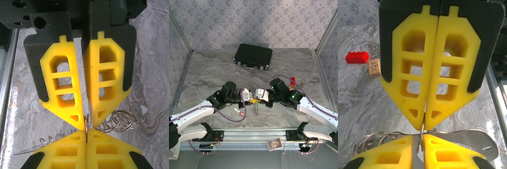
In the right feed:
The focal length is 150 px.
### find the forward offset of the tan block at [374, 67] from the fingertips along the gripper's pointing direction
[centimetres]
~31.2cm

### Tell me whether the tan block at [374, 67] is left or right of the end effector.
left

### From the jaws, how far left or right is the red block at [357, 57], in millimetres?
left 178mm

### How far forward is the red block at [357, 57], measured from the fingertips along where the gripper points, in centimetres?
~35.5cm

